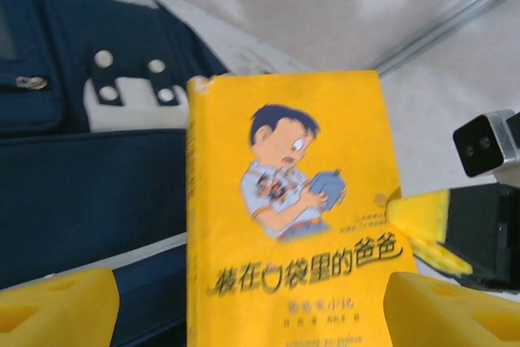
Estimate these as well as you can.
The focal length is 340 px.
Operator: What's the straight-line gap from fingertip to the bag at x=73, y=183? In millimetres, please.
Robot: 203 millimetres
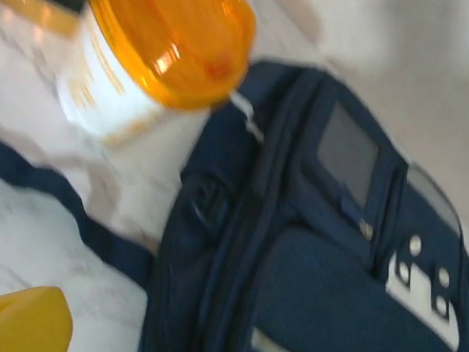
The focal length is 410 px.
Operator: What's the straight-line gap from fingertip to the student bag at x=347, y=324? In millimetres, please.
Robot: 215 millimetres
